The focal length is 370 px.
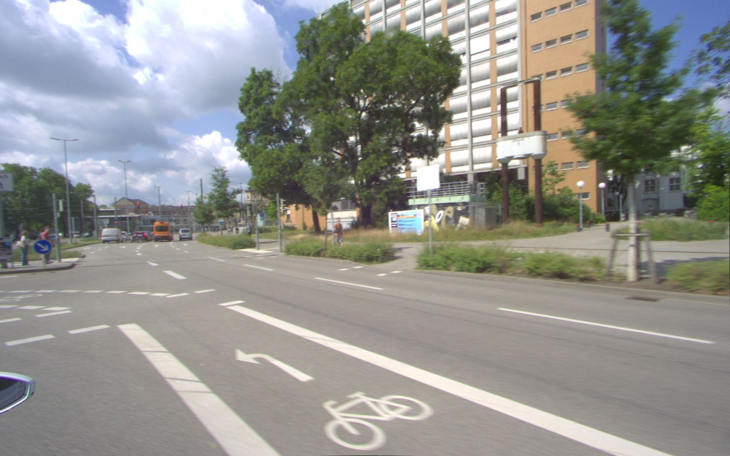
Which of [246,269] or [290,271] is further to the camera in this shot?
[246,269]

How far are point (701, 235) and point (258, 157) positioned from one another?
31.0 m

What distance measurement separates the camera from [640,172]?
8.20m

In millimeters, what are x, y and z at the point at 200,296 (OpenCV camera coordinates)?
(-3813, 1369, 8604)

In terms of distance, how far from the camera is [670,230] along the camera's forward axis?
16.4 metres

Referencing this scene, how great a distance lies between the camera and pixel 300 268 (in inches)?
556

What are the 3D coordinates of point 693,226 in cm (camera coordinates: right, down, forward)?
(1513, -38, 1723)

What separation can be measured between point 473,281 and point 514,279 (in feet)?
3.53

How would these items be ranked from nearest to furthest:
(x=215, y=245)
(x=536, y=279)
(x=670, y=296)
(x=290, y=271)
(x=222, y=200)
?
1. (x=670, y=296)
2. (x=536, y=279)
3. (x=290, y=271)
4. (x=222, y=200)
5. (x=215, y=245)

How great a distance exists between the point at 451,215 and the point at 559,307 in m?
18.4

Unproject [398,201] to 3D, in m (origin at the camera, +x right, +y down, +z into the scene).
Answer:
(3.24, -3.20, 36.98)

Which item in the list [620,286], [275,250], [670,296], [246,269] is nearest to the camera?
[670,296]

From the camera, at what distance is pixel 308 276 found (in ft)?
39.4

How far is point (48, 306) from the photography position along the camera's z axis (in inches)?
302

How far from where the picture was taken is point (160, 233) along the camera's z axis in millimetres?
52885

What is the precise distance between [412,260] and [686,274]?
9.04 m

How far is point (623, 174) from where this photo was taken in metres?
8.09

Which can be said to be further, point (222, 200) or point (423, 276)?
point (222, 200)

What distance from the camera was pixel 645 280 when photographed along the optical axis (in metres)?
8.70

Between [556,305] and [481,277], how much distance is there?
11.3ft

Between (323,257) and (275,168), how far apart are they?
16.1m

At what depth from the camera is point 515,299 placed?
7.68 meters

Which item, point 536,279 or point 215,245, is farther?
point 215,245
